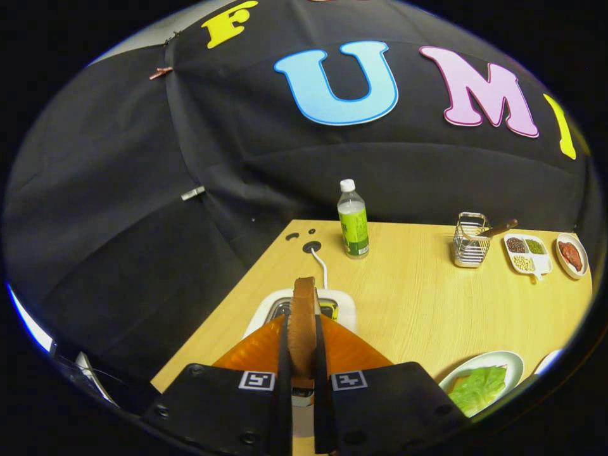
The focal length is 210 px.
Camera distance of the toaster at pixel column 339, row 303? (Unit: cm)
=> 21 cm
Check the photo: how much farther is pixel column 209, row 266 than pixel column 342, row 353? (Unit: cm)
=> 71 cm
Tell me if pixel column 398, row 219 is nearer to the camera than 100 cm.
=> yes
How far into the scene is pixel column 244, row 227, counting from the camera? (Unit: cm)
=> 88 cm
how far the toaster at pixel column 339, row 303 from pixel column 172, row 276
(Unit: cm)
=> 70 cm
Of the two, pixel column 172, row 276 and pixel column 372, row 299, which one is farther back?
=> pixel column 172, row 276
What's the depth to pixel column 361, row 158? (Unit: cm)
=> 54 cm
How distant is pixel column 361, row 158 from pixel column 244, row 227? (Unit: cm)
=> 58 cm
